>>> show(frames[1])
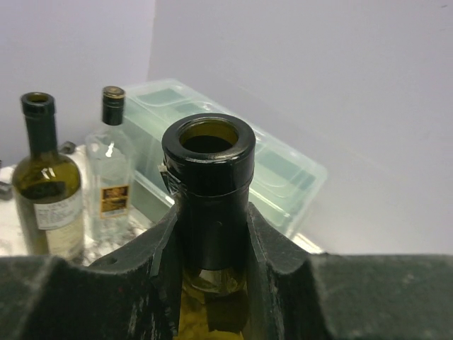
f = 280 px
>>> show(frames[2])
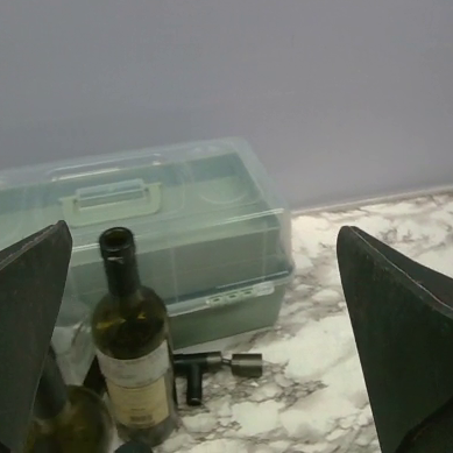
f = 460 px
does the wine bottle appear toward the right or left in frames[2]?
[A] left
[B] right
A
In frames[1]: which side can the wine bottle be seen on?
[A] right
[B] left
B
